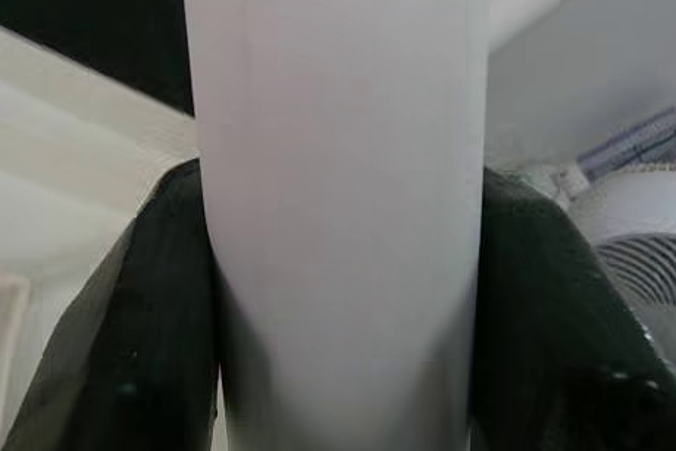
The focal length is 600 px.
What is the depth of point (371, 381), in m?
0.065
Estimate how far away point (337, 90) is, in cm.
5.9
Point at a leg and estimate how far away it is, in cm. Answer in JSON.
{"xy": [337, 162], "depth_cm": 6.0}
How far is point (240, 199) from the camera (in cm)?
6.5
